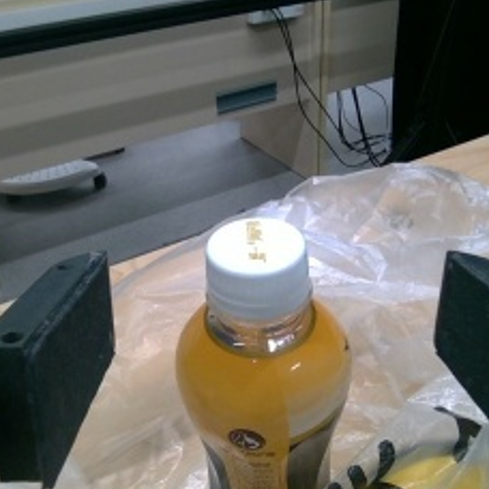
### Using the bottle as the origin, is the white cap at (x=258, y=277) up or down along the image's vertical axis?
up

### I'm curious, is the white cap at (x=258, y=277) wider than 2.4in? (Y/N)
N

